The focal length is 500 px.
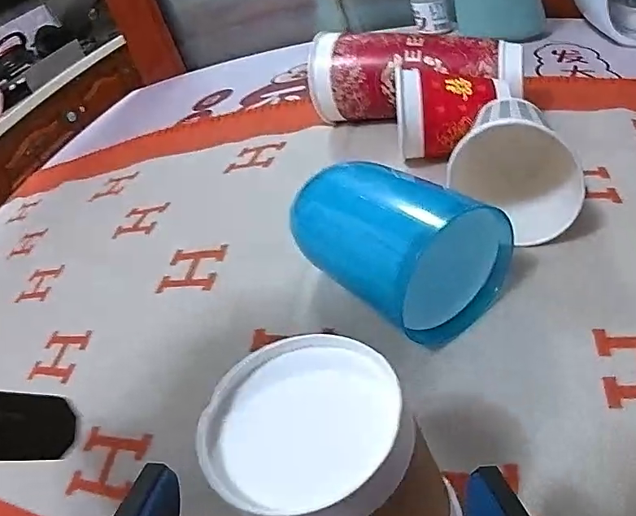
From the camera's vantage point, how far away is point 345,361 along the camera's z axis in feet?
0.432

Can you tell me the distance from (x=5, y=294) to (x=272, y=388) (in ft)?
1.348

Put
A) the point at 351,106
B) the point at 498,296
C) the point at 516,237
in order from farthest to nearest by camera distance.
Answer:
the point at 351,106 → the point at 516,237 → the point at 498,296

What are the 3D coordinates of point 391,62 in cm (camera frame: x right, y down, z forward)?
(5.9, -16.2, 38.5)

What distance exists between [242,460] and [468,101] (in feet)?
0.944

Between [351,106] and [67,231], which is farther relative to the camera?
[67,231]

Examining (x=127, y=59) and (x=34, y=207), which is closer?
(x=34, y=207)

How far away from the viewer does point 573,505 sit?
0.154m

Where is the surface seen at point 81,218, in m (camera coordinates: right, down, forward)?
(-0.246, -0.049, 0.485)

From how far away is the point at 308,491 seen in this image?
0.347 ft

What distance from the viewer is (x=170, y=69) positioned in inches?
34.92

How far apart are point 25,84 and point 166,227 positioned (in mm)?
1612

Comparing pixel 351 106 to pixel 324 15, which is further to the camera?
pixel 324 15

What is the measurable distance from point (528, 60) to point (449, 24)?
0.180 metres

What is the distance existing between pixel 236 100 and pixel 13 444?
575 mm

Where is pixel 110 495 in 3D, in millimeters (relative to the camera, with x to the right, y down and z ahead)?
(-106, 115, 214)

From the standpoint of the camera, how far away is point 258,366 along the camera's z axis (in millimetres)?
141

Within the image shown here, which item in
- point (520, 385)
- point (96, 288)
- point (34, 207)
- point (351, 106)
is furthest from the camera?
point (34, 207)

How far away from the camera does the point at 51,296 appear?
0.382 meters

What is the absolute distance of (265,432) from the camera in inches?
4.85

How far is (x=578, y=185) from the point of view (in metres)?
0.241

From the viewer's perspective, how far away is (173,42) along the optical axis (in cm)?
85.9

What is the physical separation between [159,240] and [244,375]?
27.6cm
